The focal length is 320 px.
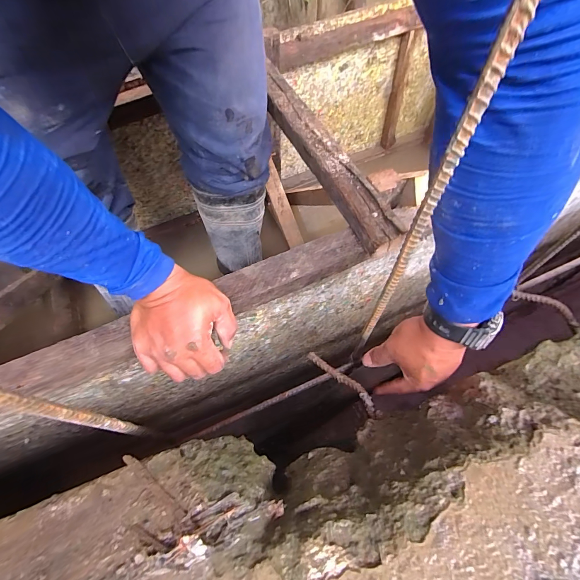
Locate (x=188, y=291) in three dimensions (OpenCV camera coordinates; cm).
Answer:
(-11.7, 0.1, 36.5)

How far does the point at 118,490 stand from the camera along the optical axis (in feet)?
0.883

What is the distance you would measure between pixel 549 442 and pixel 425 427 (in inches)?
3.90

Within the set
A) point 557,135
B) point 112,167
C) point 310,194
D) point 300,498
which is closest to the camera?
point 557,135

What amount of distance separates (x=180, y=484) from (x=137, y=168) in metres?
0.815

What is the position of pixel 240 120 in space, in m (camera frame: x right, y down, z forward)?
(-0.078, -0.268, 0.503)

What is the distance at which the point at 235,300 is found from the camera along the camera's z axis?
40.6 cm

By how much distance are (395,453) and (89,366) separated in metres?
0.361

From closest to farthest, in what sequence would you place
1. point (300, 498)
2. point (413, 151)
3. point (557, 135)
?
point (557, 135), point (300, 498), point (413, 151)

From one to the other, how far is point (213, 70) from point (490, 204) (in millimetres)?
395

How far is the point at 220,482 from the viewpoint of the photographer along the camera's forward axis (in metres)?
0.276

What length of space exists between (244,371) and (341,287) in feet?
0.852

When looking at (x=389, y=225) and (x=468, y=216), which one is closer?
(x=468, y=216)

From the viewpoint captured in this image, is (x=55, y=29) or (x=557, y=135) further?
(x=55, y=29)

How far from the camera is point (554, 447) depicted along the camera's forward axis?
0.254 m

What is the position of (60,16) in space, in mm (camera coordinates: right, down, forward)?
(-261, -310, 362)

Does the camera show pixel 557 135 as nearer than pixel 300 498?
Yes

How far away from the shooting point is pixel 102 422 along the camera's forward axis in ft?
0.934

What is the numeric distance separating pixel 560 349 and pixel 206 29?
571mm

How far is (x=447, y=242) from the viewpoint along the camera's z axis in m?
0.291

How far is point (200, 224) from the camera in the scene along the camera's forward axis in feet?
3.515

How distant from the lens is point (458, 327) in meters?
0.325

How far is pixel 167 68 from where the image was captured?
0.424 metres
